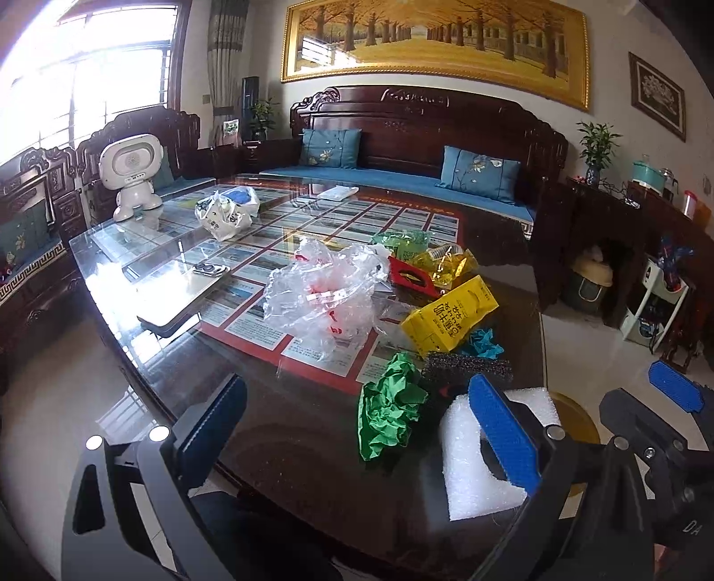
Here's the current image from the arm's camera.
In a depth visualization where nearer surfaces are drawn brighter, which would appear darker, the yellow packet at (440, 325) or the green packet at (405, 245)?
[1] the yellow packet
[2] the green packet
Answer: 2
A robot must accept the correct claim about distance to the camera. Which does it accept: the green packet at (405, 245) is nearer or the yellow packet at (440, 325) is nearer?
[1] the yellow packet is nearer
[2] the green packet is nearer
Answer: 1
